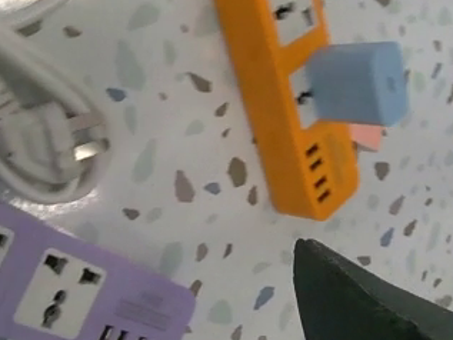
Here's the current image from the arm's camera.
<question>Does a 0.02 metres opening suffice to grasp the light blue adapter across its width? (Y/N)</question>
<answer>N</answer>
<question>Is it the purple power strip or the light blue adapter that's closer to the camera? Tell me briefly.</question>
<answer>The purple power strip is closer.</answer>
